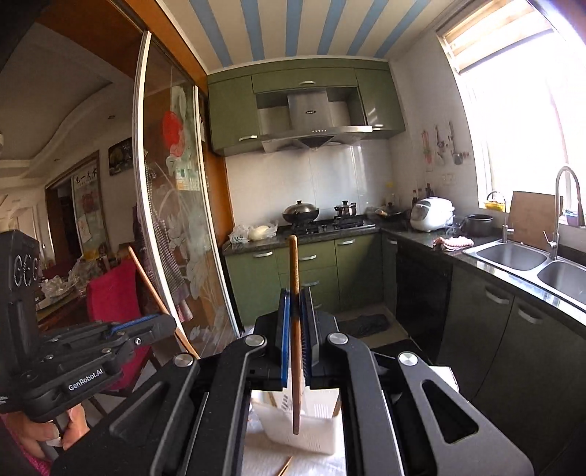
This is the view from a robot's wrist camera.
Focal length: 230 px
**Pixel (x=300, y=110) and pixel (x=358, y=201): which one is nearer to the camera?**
Pixel (x=300, y=110)

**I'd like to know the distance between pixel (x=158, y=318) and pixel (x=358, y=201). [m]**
2.27 meters

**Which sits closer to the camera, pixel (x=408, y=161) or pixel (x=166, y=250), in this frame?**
Pixel (x=166, y=250)

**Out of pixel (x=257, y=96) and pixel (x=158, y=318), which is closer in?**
Pixel (x=158, y=318)

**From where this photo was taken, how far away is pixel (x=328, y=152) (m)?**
2.13 meters

